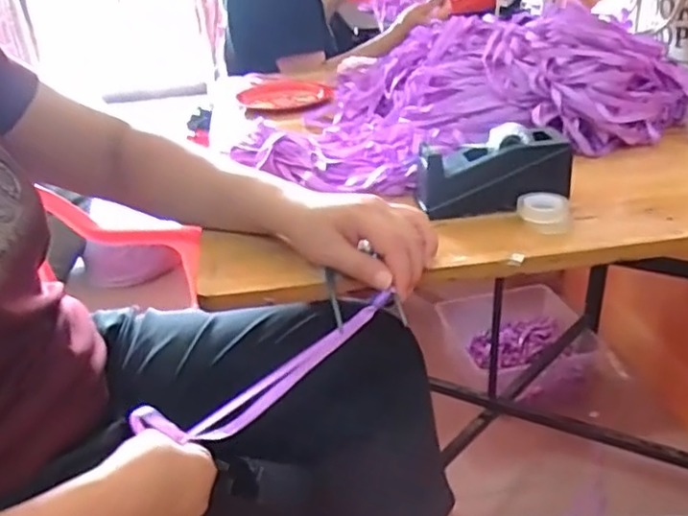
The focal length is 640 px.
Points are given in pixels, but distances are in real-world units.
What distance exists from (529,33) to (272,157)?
36.5 centimetres

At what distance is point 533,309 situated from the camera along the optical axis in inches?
60.75

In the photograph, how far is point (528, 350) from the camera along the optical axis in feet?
4.685

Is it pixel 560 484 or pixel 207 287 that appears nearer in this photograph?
pixel 207 287

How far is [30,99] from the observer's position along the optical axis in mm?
618

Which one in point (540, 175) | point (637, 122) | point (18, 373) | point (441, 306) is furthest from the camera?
point (441, 306)

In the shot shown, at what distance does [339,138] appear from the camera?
2.710 feet

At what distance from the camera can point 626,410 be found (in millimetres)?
1457

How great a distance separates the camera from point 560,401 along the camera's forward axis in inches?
53.56

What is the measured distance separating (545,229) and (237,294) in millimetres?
297

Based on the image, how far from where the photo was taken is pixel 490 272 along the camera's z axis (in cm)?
56.9

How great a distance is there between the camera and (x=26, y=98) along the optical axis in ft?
2.017

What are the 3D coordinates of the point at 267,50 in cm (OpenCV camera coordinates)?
(-15.5, -41.9, 129.6)

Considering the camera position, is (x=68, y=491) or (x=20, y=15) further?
(x=20, y=15)

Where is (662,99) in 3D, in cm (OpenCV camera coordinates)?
(39.9, -19.9, 80.4)

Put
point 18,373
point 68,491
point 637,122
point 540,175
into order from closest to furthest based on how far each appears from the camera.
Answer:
point 68,491 → point 18,373 → point 540,175 → point 637,122

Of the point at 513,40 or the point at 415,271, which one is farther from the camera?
the point at 513,40

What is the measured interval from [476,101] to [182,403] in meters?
0.489

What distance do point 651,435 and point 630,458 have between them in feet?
0.246

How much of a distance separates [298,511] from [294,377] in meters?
0.157

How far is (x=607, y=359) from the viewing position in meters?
1.482

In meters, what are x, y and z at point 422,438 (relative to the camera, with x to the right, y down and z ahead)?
(0.081, 0.185, 0.659)

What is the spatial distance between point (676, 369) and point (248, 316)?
1069mm
